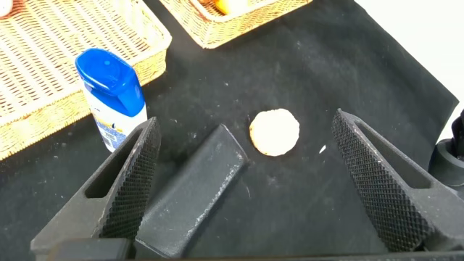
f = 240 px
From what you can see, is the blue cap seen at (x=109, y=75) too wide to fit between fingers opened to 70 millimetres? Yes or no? No.
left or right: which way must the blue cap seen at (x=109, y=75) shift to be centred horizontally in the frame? Right.
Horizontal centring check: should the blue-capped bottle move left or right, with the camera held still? Right.
